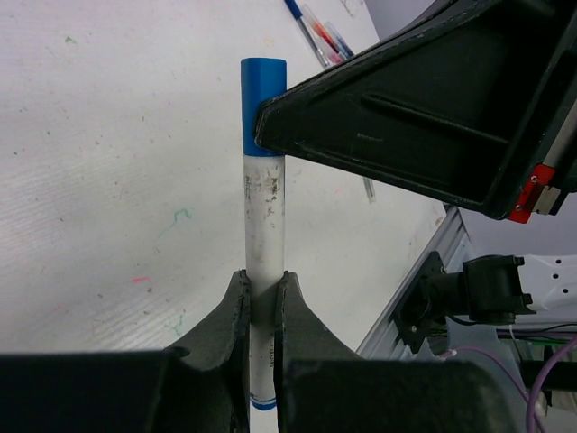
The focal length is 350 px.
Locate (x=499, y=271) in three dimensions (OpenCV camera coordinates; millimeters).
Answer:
(261, 66, 444)

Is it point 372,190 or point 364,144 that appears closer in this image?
point 364,144

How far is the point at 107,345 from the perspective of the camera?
22.4cm

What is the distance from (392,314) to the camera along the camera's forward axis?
48.6 cm

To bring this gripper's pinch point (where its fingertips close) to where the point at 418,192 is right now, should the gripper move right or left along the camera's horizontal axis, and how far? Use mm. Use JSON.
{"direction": "right", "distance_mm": 50}

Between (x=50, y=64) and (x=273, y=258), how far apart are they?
22.6cm

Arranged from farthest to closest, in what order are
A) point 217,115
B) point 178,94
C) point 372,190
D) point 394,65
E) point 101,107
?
point 372,190 → point 217,115 → point 178,94 → point 101,107 → point 394,65

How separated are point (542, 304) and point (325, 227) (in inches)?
10.54

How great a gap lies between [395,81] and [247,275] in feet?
0.278

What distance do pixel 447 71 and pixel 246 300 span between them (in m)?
0.096

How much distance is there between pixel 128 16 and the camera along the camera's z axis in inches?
11.33

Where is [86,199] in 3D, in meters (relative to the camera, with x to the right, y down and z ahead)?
(-0.140, -0.013, 0.234)

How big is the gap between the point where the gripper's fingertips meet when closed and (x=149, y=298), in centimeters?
14.4

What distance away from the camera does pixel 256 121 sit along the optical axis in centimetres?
11.3

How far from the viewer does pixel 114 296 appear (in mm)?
234

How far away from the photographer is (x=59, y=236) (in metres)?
0.218

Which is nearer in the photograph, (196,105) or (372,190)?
(196,105)

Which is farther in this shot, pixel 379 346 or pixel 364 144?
pixel 379 346

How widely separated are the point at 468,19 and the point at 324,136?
0.052 meters

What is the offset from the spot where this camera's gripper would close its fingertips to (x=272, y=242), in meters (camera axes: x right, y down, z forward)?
(0.000, -0.016, -0.021)

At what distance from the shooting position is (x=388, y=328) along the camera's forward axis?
469 millimetres

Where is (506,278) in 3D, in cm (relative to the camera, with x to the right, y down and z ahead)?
(26.6, 7.4, 43.6)

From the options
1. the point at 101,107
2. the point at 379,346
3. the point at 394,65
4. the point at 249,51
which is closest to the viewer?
the point at 394,65

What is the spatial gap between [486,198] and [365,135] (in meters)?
0.046

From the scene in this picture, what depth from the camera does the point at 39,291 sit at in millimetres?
205

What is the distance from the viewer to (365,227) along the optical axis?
0.487 metres

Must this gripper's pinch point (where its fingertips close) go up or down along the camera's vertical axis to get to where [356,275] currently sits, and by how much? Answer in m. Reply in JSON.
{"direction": "down", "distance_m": 0.047}
